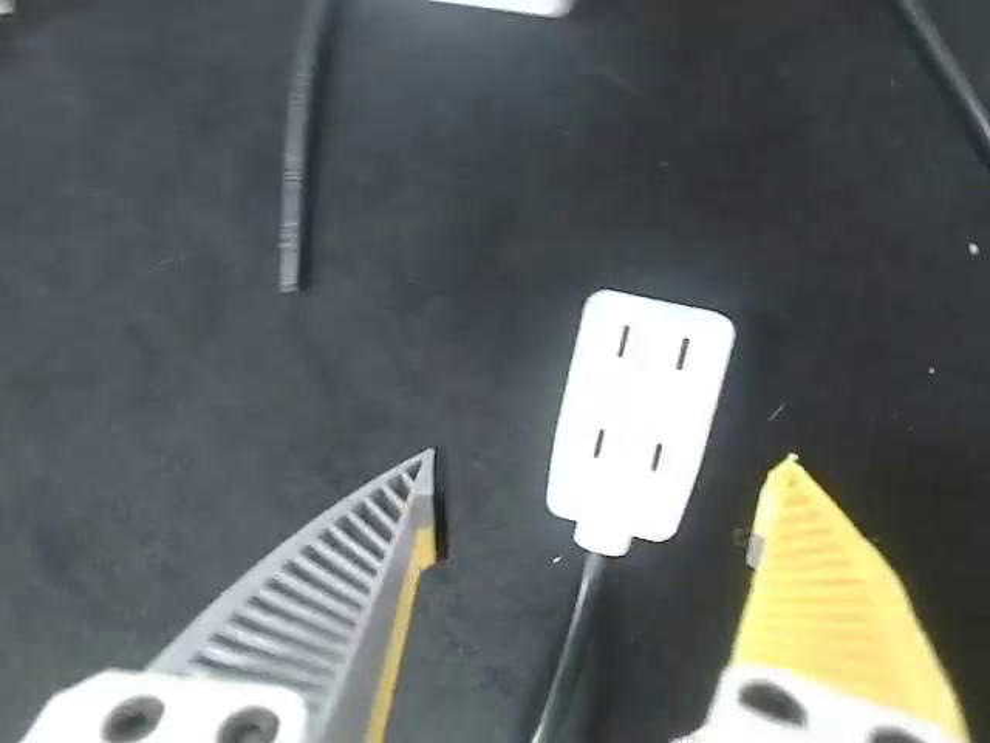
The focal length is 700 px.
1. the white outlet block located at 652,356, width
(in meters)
Approximately 0.030 m.
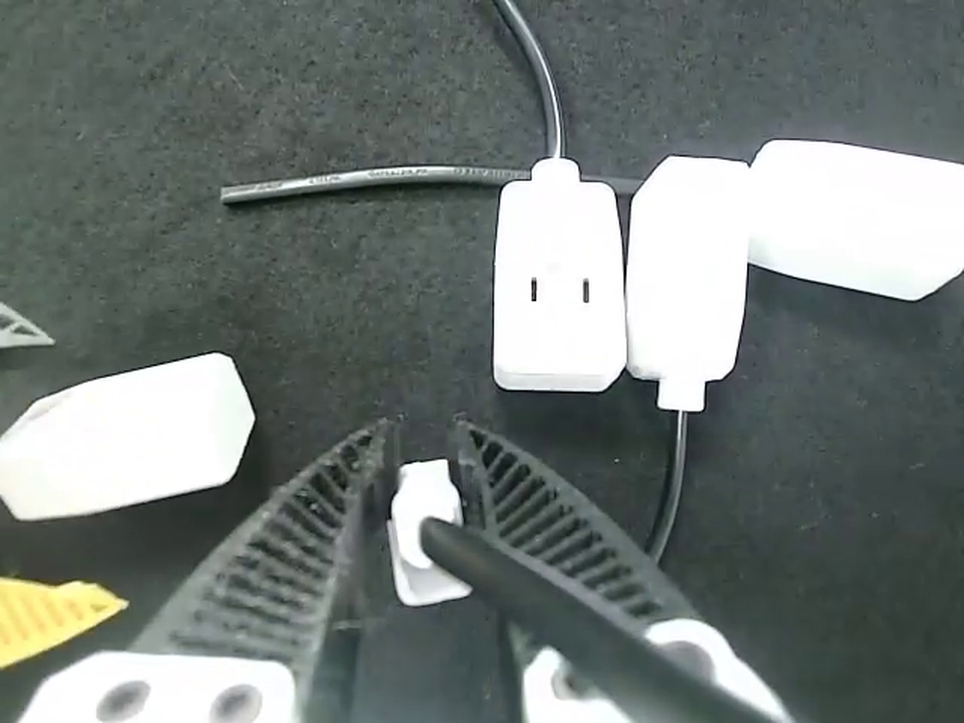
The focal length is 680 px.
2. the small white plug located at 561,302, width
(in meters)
Approximately 0.029 m.
